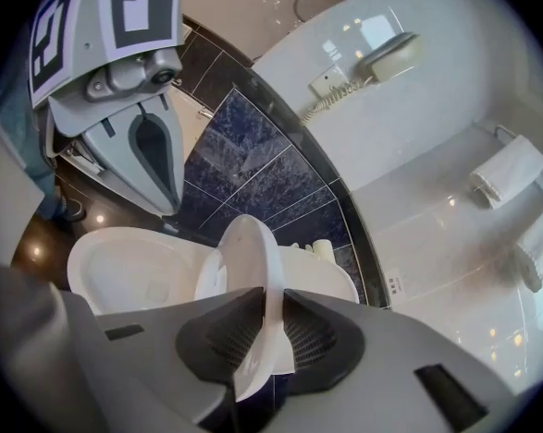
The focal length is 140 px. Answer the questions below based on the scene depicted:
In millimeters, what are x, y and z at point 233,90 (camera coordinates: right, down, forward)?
(-99, -328, 286)

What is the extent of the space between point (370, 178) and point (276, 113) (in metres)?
0.45

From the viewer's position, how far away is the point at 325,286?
0.29 meters

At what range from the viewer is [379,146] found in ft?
1.27

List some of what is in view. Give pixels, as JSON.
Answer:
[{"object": "bowl", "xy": [135, 270]}]

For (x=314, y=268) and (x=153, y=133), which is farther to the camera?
(x=314, y=268)

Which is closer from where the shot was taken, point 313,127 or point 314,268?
point 314,268

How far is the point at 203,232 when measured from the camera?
2.868ft

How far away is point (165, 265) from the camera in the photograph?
1.530 ft

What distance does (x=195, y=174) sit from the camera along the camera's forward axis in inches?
19.90

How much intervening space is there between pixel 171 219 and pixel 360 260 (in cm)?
98.7

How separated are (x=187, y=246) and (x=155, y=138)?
1.519ft

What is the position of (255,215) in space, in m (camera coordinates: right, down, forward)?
(-0.082, -0.005, 0.721)

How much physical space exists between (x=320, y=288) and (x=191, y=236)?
2.917 ft

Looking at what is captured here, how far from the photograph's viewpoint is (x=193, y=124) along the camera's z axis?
1.157 feet

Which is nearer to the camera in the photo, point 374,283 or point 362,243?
point 374,283

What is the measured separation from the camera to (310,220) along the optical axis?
2.205ft

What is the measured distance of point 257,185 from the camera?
0.55 metres
